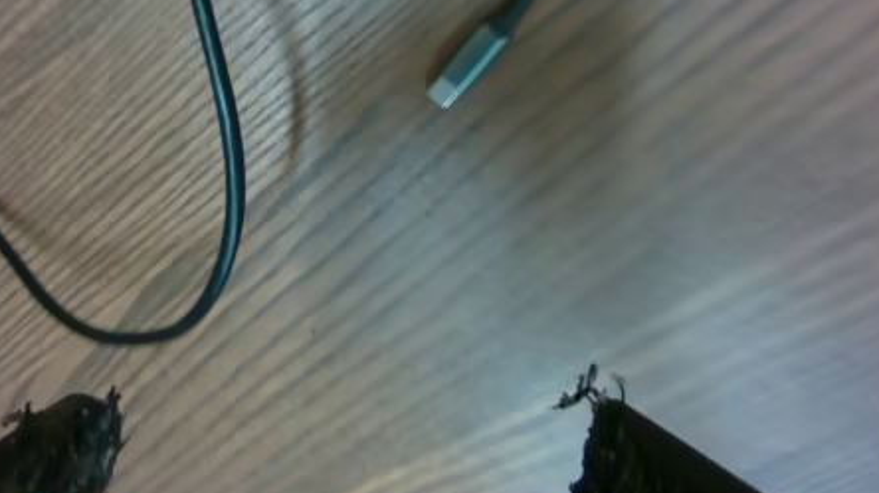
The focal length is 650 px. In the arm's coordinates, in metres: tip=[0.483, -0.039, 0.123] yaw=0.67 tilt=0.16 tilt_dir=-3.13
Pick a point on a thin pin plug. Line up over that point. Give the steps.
Thin pin plug: pixel (478, 52)
Where the gripper would land: (409, 172)
Error right in the picture ≈ 0.020 m
Error up in the picture ≈ 0.040 m
Picture right, in the arm's axes = (cos(yaw), sin(yaw)) = (cos(0.67), sin(0.67)) = (0.784, 0.621)
Picture up, in the arm's axes = (-sin(yaw), cos(yaw)) = (-0.621, 0.784)
Move = error right × picture right + error up × picture up = 0.020 × (0.784, 0.621) + 0.040 × (-0.621, 0.784) = (-0.009, 0.044) m
Target = tip + move = (0.483, -0.039) + (-0.009, 0.044) = (0.474, 0.005) m
Length of the move = √((-0.009)² + 0.044²) = 0.045 m
Lined up already (within 0.02 m)? 0.045 ≥ 0.02, so no
